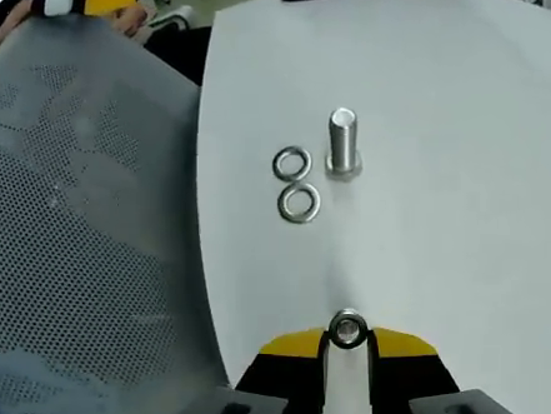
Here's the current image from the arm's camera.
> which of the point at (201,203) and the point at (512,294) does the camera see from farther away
The point at (201,203)
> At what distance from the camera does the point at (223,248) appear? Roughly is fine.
225 mm
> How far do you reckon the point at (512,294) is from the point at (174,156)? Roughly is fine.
357 mm
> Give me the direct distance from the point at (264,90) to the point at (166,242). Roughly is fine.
193 mm
